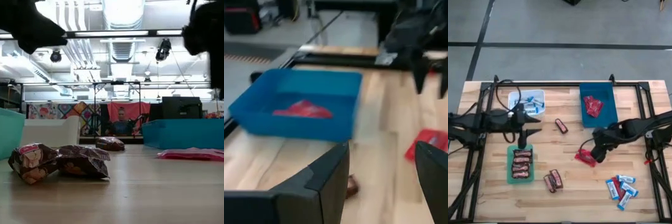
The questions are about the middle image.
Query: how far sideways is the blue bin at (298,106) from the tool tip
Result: Left: 17 centimetres.
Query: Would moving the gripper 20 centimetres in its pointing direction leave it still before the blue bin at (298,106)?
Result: Yes.
